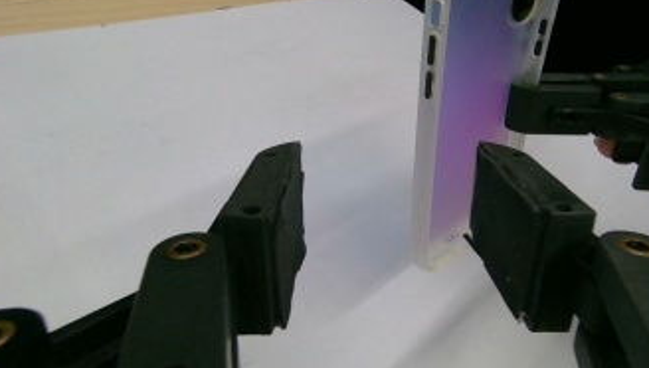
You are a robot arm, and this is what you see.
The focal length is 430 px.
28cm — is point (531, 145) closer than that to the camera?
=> no
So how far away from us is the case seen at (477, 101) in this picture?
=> 18.4cm
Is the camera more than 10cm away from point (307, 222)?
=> yes
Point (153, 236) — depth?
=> 25.3cm
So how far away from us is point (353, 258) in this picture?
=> 27.7cm
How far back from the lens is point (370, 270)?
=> 27.4cm
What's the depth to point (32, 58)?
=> 32.4cm
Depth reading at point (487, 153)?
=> 10.1cm
